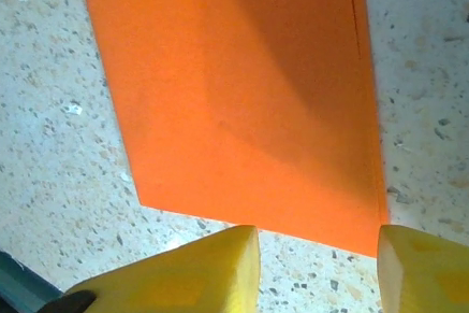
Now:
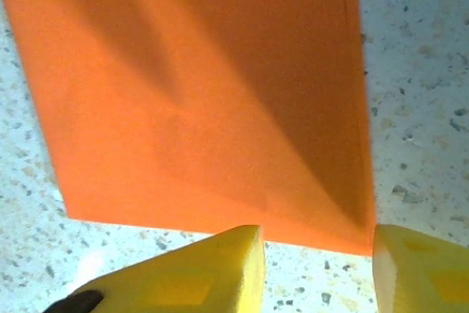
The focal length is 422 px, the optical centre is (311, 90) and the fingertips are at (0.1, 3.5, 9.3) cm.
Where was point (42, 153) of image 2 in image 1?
[113, 140]
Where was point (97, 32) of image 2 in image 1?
[162, 46]
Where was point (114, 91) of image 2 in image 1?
[174, 98]
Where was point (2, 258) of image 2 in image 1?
[86, 225]
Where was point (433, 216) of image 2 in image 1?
[423, 217]
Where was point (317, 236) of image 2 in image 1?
[325, 227]
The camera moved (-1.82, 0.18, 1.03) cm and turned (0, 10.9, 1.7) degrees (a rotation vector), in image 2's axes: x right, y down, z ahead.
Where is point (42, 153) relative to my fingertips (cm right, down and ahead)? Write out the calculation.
Same point in image 1: (113, 140)
Lens distortion: small
Corrected for the turn = (113, 140) rotated by (0, -10.9, -1.7) degrees = (6, 154)
Disparity in x = 6 − 42 = -36 px
Pixels from centre = 6 − 311 = -305 px
Depth = (focal length × move right − pixels from centre × move ahead) / disparity = (422 × (-1.82) − (-305) × 1.03) / (-36) = (-768.04 − (-314.15)) / (-36) = -453.89 / (-36) = 12.6 cm
Right of the camera ≈ -8.2 cm
Down from the camera ≈ 1.9 cm
From the fingertips = (right, down, depth) − fingertips = (-8.2, 1.9, 12.6) − (0.1, 3.5, 9.3) = (-8.3, -1.6, 3.3) cm
Is that point where the fingertips would close? no
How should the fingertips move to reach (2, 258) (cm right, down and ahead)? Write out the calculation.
Same point in image 1: (86, 225)
Lens distortion: small
Corrected for the turn = (86, 225) rotated by (0, -10.9, -1.7) degrees = (-25, 252)
Disparity in x = -25 − 2 = -27 px
Pixels from centre = -25 − 311 = -336 px
Depth = (focal length × move right − pixels from centre × move ahead) / disparity = (422 × (-1.82) − (-336) × 1.03) / (-27) = (-768.04 − (-346.08)) / (-27) = -421.96 / (-27) = 15.6 cm
Right of the camera ≈ -11.6 cm
Down from the camera ≈ 6.3 cm
From the fingertips = (right, down, depth) − fingertips = (-11.6, 6.3, 15.6) − (0.1, 3.5, 9.3) = (-11.7, 2.8, 6.3) cm
Is that point where the fingertips would close? no
